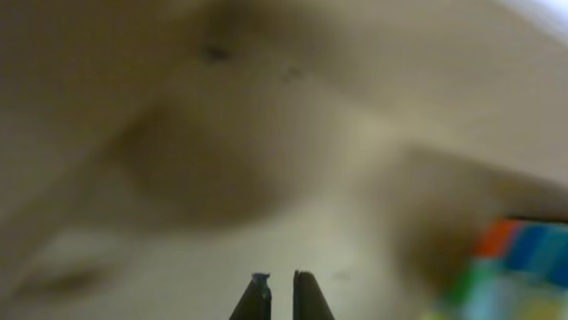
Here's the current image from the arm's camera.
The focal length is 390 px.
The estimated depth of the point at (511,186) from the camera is 14.9cm.
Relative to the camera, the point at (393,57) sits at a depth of 14.9cm.
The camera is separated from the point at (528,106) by 14.9cm.
